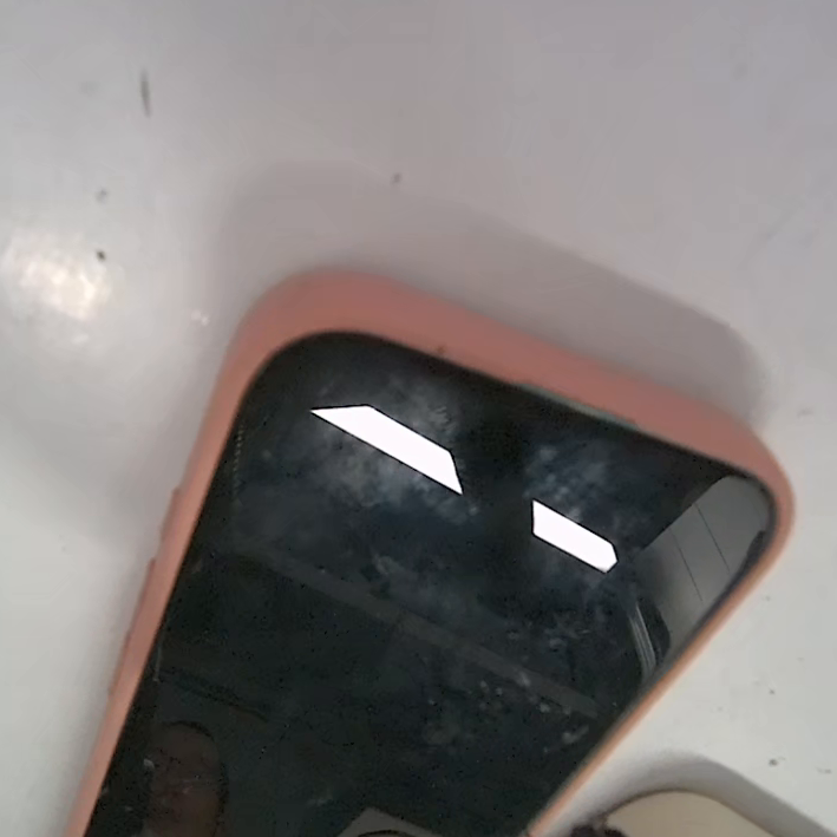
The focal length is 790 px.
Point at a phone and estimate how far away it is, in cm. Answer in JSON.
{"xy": [468, 533], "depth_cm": 9.8}
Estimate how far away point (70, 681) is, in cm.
12.6
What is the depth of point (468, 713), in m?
0.12
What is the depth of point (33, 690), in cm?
12.6
